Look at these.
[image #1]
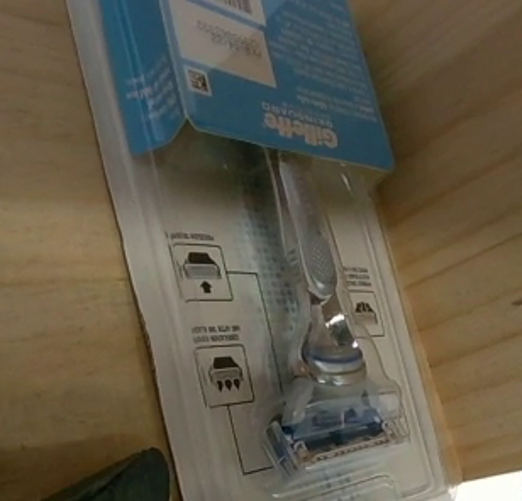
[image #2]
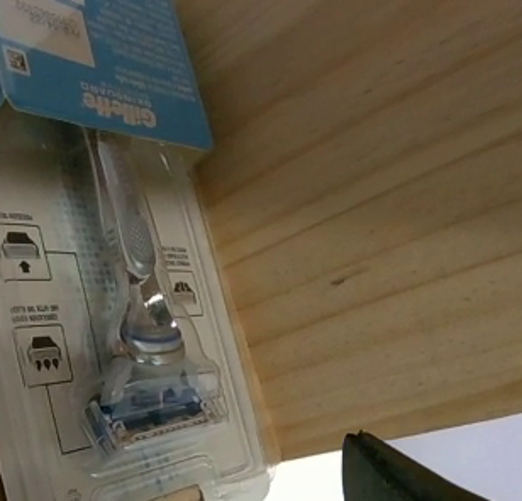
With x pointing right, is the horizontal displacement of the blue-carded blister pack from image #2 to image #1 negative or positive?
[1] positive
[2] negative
1
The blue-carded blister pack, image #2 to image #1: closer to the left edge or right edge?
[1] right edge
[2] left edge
1
